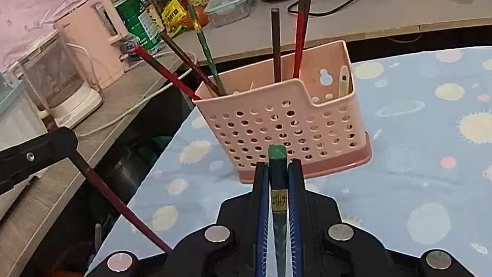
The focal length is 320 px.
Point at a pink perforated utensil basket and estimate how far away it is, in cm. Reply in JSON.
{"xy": [301, 114], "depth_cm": 35.1}
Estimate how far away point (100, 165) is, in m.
0.695
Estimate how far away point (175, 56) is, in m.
0.788
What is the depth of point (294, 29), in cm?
74.7
